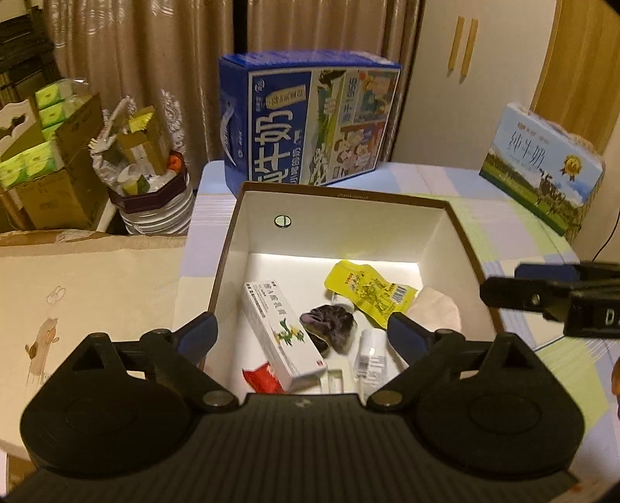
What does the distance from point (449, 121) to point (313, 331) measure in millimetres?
1026

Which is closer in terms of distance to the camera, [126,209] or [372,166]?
[372,166]

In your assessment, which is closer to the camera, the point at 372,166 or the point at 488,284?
the point at 488,284

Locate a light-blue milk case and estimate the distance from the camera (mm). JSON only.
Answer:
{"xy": [543, 166], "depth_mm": 460}

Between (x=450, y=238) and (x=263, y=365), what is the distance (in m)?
0.248

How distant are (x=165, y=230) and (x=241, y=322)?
741 millimetres

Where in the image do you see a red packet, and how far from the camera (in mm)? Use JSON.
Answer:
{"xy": [262, 377], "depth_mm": 247}

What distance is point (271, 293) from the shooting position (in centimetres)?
30.8

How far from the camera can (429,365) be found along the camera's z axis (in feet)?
0.232

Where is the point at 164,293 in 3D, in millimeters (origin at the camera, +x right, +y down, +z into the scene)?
(-340, 117, 641)

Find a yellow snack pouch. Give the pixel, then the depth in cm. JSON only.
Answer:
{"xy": [368, 292], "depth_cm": 32.8}

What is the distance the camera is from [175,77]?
1.127 meters

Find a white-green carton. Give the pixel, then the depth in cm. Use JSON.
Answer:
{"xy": [283, 333], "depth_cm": 26.4}

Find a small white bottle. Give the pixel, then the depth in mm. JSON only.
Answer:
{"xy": [370, 354], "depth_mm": 277}

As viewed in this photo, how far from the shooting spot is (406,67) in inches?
44.13

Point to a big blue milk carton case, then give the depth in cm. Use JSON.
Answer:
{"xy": [310, 120], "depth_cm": 38.3}

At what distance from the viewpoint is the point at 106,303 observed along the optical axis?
0.599m

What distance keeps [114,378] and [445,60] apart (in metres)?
1.252

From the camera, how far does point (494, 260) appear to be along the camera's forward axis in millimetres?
417

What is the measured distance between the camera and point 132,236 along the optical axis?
750 millimetres

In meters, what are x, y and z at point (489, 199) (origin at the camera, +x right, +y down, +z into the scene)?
(0.414, -0.103, 0.542)

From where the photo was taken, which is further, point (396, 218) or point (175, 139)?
point (175, 139)

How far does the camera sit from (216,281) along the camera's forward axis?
22.1cm
